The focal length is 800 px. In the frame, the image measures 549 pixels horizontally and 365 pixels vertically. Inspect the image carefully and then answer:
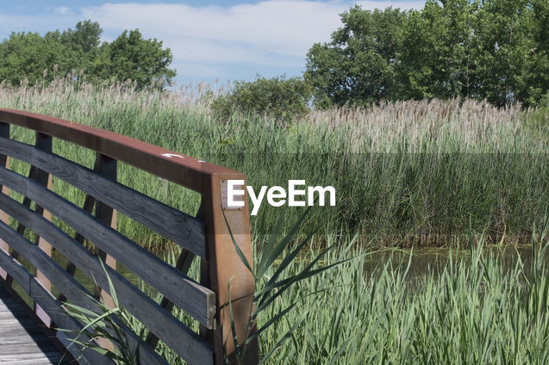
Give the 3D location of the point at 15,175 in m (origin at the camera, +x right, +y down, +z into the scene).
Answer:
(-1.76, -0.05, 5.72)

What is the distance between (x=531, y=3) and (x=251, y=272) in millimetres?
48669

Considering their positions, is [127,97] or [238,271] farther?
[127,97]

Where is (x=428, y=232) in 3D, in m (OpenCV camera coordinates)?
(2.16, 0.71, 11.04)

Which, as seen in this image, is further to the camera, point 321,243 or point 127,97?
point 127,97

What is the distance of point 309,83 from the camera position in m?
16.5

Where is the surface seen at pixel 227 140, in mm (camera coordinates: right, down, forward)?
(-621, -568, 11051)

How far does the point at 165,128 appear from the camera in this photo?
12.1 metres

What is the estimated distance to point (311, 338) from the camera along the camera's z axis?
354cm

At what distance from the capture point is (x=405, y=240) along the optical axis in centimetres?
1092

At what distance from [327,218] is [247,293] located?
7030 mm

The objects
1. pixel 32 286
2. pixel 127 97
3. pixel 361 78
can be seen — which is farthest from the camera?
pixel 361 78

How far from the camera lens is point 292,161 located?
1070 cm

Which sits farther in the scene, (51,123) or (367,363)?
(51,123)

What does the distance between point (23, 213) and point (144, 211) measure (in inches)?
92.0

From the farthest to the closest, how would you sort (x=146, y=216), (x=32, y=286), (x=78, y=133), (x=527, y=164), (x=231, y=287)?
(x=527, y=164) → (x=32, y=286) → (x=78, y=133) → (x=146, y=216) → (x=231, y=287)

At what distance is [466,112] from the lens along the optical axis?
14.5 metres

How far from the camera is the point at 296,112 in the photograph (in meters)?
15.6

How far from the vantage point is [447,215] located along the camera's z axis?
11001 millimetres

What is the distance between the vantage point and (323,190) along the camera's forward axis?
968cm

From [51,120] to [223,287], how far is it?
2.53m

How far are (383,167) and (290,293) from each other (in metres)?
6.73

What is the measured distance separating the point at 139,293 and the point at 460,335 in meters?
1.39
